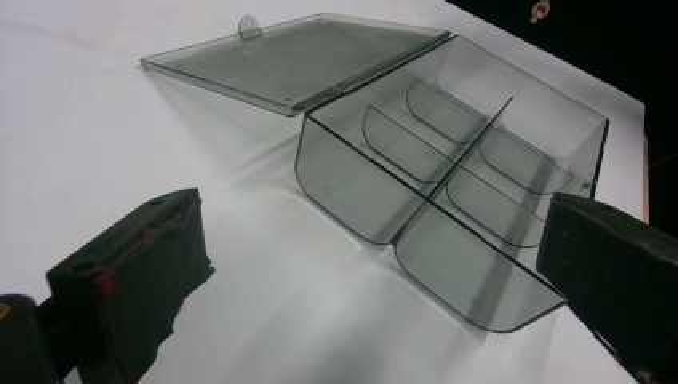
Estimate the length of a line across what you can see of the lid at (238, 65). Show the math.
Physical size ~ 15.3 cm
Endpoints: (146, 68), (399, 62)
Size in pixels = sqrt((399 - 146)**2 + (68 - 62)**2) = 253 px
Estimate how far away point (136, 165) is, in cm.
16.3
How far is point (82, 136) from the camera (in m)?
0.166
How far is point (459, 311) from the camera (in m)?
0.152
